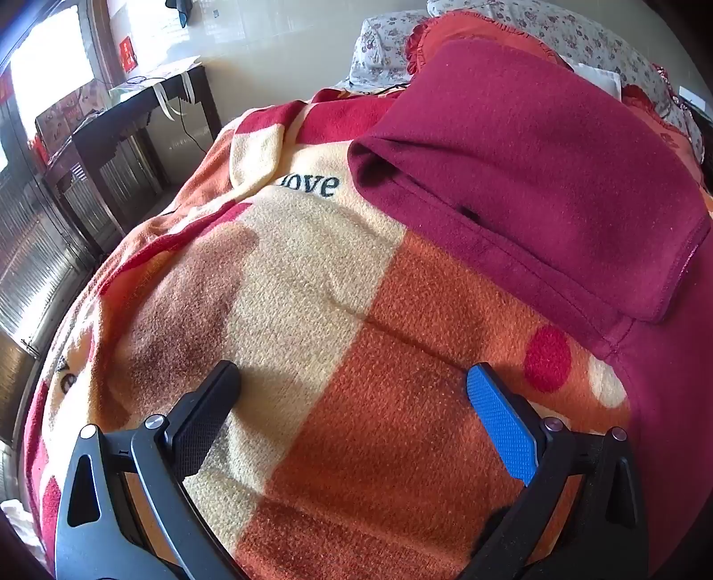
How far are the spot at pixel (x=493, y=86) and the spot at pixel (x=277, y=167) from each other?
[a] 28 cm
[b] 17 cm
[b]
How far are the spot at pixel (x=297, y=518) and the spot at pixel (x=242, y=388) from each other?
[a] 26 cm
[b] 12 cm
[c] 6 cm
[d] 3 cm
[c]
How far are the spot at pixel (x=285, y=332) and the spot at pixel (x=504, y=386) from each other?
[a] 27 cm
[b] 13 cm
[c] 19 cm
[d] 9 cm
[d]
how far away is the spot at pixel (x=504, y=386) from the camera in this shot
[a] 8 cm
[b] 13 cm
[a]
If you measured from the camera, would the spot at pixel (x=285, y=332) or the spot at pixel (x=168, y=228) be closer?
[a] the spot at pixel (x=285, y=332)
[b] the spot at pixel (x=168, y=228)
[a]
